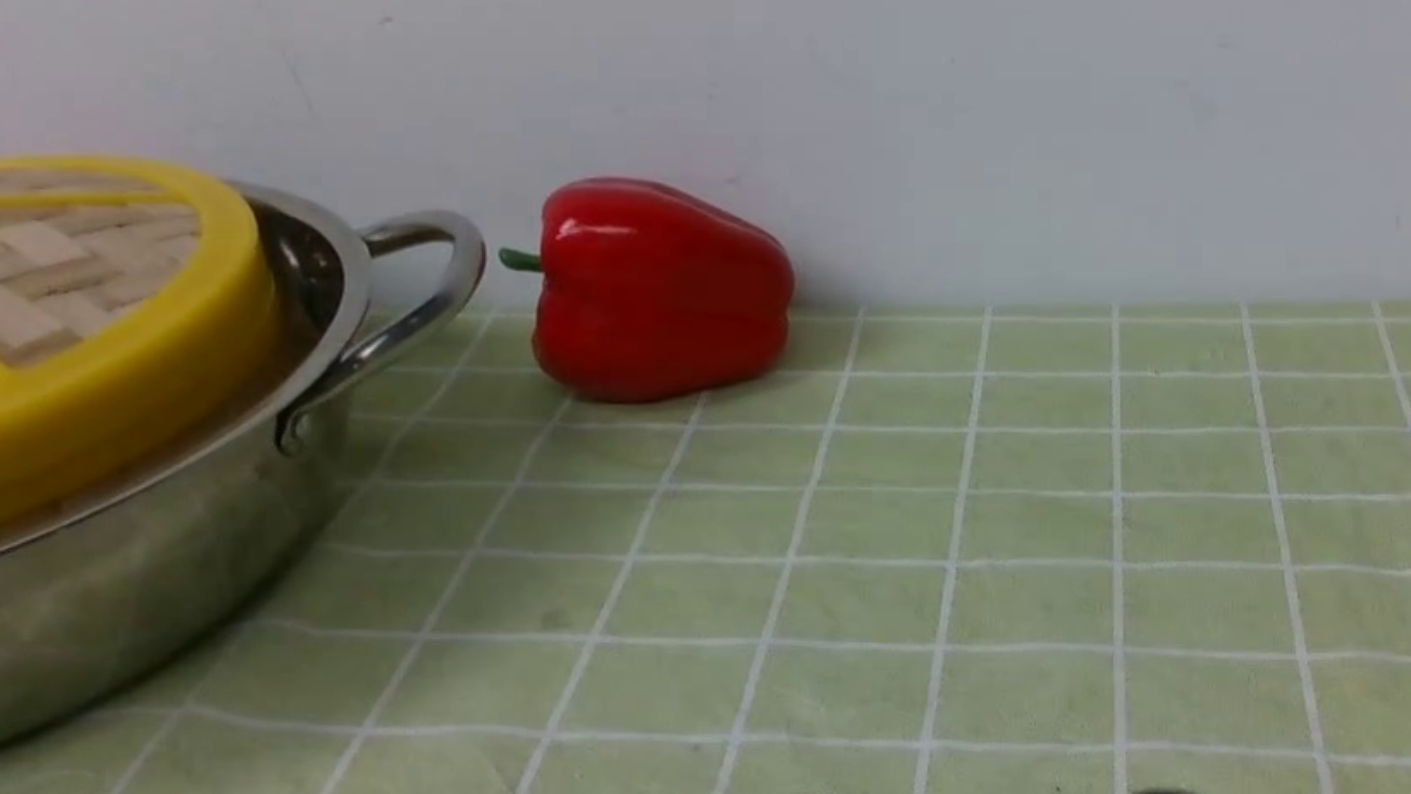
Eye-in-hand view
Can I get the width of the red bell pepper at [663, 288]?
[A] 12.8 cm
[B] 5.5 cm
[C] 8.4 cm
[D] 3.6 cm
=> [C]
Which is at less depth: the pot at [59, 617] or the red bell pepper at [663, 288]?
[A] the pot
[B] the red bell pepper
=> [A]
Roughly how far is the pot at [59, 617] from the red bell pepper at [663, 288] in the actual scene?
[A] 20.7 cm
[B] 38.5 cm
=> [A]
